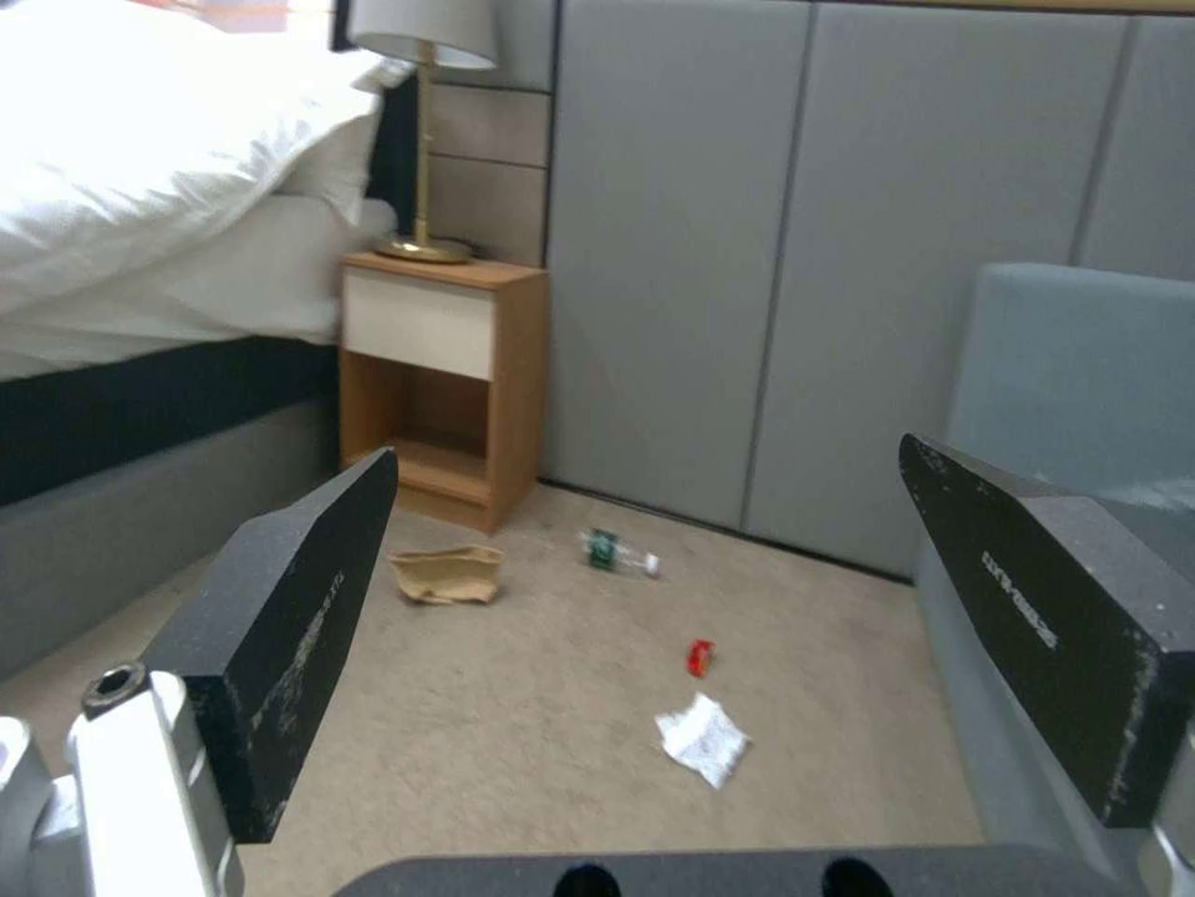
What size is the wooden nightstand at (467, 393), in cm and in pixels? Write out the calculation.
Actual size ≈ 49.6 cm
Edges: (340, 390), (544, 396)
Size in the image = √((544 − 340)² + (396 − 390)²) = 204 px
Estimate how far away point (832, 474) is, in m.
1.411
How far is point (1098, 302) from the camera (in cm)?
103.8
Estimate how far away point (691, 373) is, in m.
1.451
